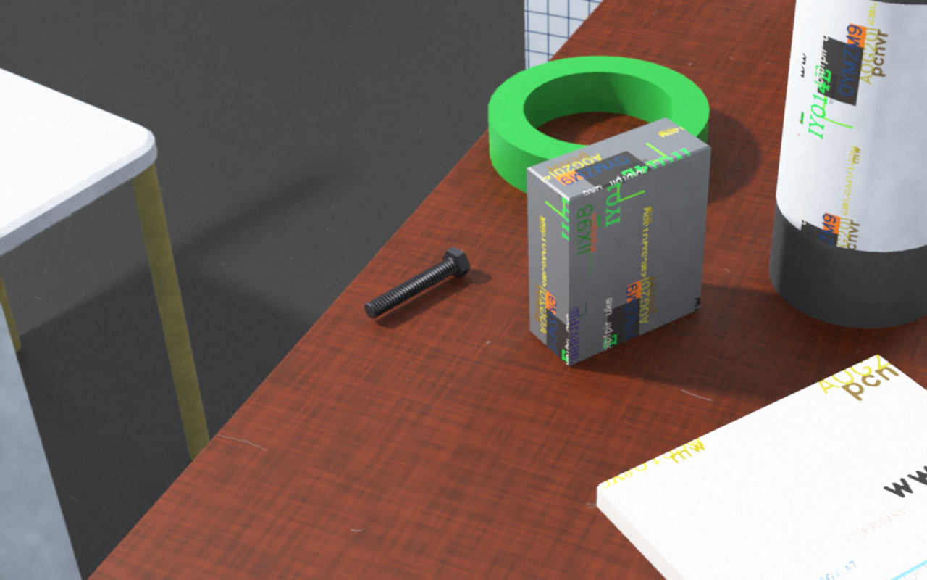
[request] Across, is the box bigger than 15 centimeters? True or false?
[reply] False
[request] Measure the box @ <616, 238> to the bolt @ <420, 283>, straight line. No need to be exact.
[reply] I get 10 centimeters.
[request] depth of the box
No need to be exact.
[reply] The depth is 58 centimeters.
